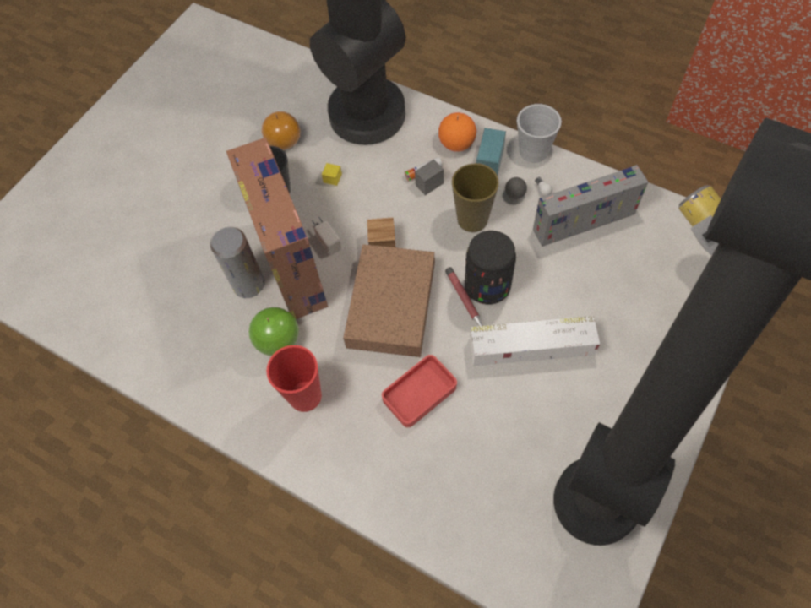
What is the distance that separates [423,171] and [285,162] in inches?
9.08

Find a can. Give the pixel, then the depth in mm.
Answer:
(237, 262), 1053 mm

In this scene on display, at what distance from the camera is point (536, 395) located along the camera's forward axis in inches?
41.59

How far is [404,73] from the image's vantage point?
2572 mm

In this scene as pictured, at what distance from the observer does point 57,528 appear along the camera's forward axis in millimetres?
1887

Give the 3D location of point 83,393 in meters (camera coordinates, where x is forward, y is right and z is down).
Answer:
(2.060, -0.918, 0.254)

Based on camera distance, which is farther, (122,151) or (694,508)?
(694,508)

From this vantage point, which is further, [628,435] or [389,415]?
[389,415]

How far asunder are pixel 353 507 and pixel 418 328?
0.271 metres

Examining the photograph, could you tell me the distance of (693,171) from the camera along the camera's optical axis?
232.0 centimetres

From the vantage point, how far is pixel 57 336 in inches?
44.73

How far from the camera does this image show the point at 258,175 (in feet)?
3.314

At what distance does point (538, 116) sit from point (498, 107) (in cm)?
130.5

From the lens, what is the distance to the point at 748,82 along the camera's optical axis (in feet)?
6.994

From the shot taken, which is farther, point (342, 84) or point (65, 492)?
point (65, 492)

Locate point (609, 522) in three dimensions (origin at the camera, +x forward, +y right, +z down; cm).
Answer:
(93.6, 26.4, 28.3)

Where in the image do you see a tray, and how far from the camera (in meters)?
(419, 391), 1.064 meters

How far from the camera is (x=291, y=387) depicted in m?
1.068

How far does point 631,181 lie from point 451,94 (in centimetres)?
151.5
